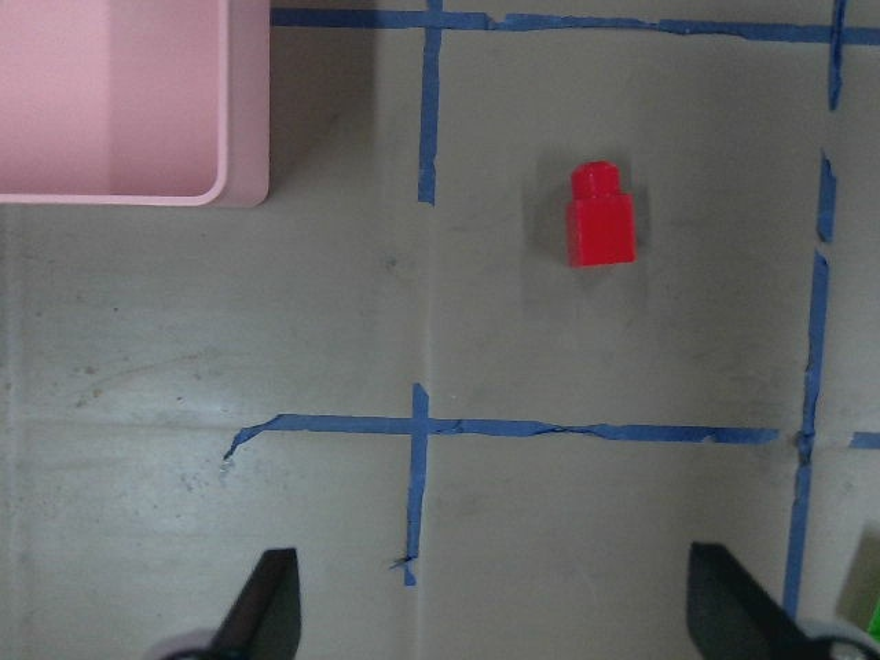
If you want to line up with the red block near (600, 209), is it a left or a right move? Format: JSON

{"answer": "right"}

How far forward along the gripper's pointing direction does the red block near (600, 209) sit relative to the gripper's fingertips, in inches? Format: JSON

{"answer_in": 7.8}

